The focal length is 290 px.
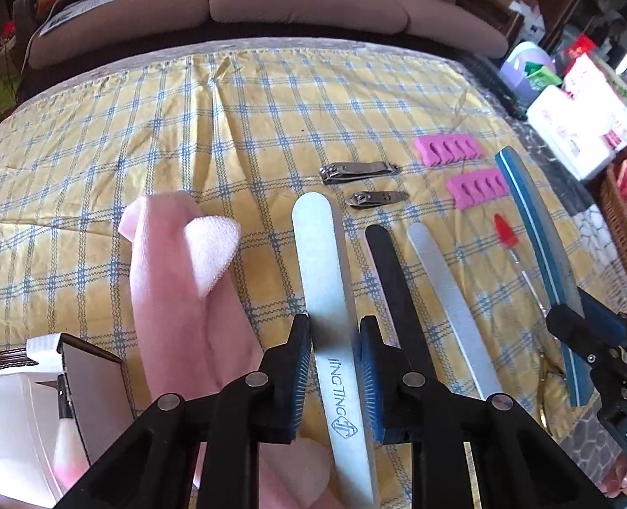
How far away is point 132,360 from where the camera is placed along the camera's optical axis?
0.460 ft

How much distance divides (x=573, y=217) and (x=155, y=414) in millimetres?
485

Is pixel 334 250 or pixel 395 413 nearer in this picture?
pixel 395 413

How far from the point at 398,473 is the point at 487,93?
0.568 metres

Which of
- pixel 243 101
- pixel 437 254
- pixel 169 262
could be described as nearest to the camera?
pixel 169 262

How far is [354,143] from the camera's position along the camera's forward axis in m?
0.251

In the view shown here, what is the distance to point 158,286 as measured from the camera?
0.130 meters

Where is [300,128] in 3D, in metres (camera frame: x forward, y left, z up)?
(0.249, 0.014, 0.115)

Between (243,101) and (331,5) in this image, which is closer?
(243,101)

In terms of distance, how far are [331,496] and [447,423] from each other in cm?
10.8

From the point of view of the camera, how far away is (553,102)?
320 millimetres

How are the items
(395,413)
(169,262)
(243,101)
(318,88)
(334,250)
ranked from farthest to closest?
(318,88) → (243,101) → (169,262) → (334,250) → (395,413)

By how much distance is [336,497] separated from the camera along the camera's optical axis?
0.124m

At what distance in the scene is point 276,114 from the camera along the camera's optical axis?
0.826 feet

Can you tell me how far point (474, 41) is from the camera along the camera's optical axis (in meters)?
0.824

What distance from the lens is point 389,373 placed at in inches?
3.55

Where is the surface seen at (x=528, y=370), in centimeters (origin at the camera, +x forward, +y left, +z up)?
(17.8, -17.5, -9.8)

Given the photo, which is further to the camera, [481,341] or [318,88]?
[318,88]

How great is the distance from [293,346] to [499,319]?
18.5cm

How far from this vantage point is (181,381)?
12.0cm

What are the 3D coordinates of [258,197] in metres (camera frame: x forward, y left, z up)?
(0.207, 0.041, 0.041)

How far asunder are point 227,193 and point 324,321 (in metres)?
0.127

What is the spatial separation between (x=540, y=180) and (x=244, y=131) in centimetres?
37.1
